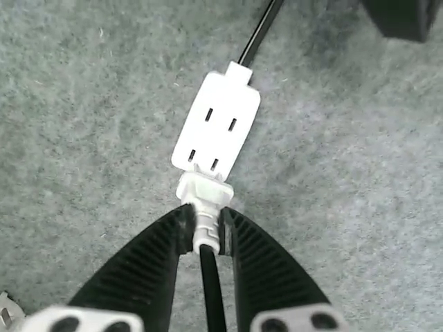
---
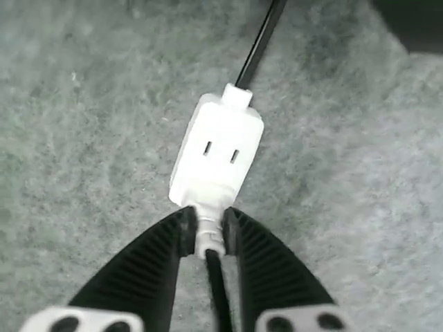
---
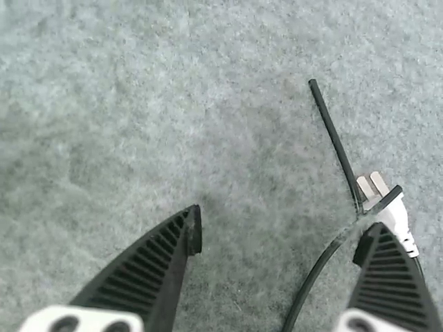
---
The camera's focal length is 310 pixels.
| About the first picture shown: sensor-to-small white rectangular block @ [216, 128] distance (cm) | 14.7 |
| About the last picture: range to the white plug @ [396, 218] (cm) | 18.5 |
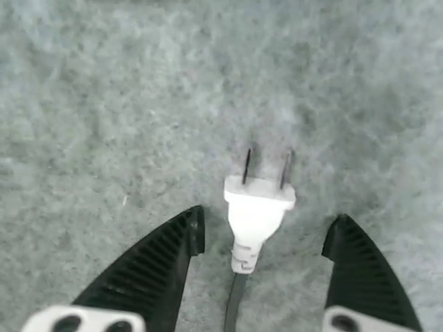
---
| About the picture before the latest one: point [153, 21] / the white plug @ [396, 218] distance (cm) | 18.2 |
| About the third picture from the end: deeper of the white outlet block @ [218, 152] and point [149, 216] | point [149, 216] |
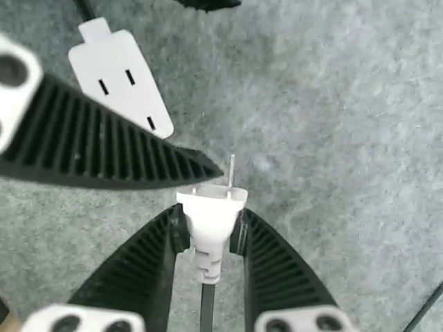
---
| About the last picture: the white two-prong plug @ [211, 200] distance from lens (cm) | 11.1 |
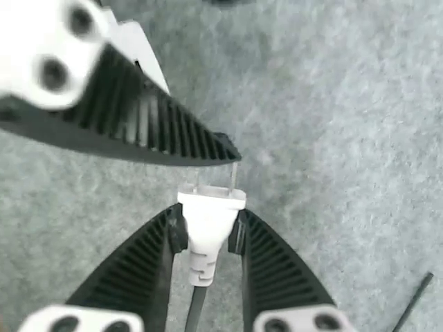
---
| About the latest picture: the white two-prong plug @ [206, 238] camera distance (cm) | 11.4 |
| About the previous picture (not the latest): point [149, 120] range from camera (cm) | 14.3 |
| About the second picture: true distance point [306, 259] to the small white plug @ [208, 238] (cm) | 9.2 |
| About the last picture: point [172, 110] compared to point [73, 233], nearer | point [172, 110] |
